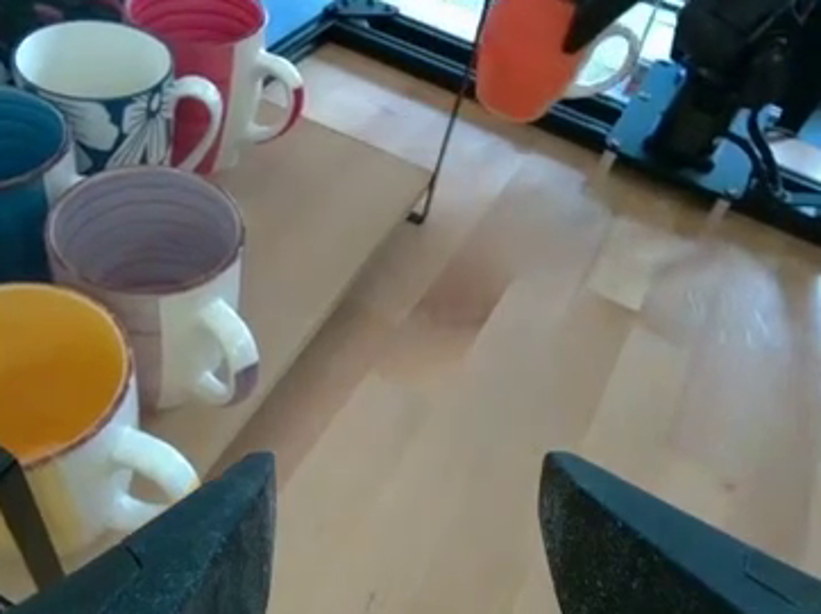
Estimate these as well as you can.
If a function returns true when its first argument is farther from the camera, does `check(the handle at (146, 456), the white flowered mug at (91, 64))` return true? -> no
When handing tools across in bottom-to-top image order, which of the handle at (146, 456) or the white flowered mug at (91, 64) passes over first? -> the handle
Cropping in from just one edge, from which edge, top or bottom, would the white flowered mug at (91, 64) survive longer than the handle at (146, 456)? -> bottom
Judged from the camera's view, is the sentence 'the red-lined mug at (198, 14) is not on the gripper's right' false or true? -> true
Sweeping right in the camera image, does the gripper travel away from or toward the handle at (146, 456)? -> away from
